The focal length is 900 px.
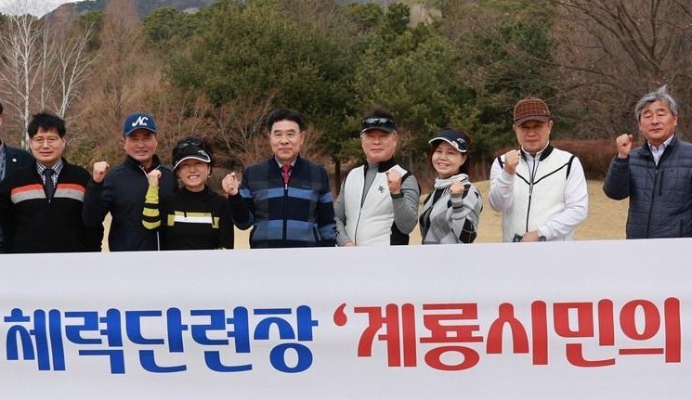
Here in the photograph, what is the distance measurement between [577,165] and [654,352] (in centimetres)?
107

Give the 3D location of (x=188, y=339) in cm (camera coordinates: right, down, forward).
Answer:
(-81, 71, 461)

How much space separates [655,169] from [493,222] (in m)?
14.2

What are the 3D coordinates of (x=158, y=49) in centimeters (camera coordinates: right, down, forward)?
(-954, -765, 4507)

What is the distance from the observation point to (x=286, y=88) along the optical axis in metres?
30.9

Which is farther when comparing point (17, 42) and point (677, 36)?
point (17, 42)

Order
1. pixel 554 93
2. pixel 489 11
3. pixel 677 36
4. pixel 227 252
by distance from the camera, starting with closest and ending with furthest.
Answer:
pixel 227 252 < pixel 677 36 < pixel 554 93 < pixel 489 11

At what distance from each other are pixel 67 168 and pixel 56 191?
0.56 ft

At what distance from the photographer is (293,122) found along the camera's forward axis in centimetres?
502

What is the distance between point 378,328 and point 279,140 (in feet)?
3.80

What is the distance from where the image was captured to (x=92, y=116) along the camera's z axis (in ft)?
103

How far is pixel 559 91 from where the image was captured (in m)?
22.1

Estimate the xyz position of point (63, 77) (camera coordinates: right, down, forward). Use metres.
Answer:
(-11.26, -4.88, 35.09)

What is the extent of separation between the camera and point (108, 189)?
197 inches

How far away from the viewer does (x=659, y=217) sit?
511 centimetres

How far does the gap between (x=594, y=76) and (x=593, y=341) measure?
59.8 feet

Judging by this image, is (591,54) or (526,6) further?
(526,6)

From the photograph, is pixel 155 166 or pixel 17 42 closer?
pixel 155 166

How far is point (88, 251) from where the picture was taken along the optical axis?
16.2 ft

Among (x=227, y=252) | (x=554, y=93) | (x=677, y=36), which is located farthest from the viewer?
(x=554, y=93)

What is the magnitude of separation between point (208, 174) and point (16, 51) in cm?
3236

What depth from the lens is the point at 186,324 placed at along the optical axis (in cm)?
460

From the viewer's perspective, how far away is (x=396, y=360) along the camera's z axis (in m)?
4.64
